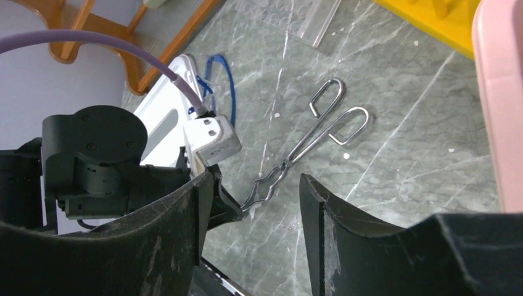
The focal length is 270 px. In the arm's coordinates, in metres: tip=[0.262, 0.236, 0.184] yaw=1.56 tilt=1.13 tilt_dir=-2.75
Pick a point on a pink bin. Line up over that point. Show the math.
Pink bin: pixel (498, 18)
Going straight down, the gripper lands at: (367, 178)
Offset right in the picture: about 0.108 m
Offset up in the picture: about 0.067 m
Picture right, in the arm's axes = (cos(yaw), sin(yaw)) = (cos(1.56), sin(1.56)) = (0.011, 1.000)
Picture up, in the arm's axes = (-sin(yaw), cos(yaw)) = (-1.000, 0.011)
Move = offset right * picture right + offset up * picture up = 0.108 * (0.011, 1.000) + 0.067 * (-1.000, 0.011) = (-0.066, 0.109) m
Target = tip + move = (0.262, 0.236) + (-0.066, 0.109) = (0.196, 0.345) m
Distance to move = sqrt((-0.066)^2 + 0.109^2) = 0.127 m
Lined up already (within 0.02 m)? 0.127 >= 0.02, so no
